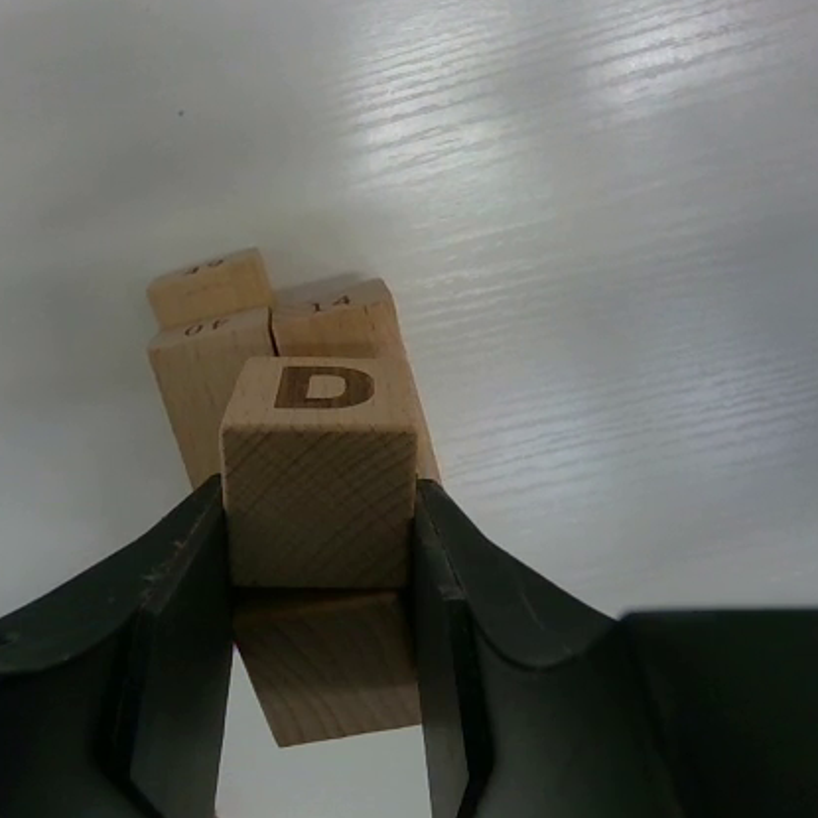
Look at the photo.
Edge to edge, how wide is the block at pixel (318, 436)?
2.9 cm
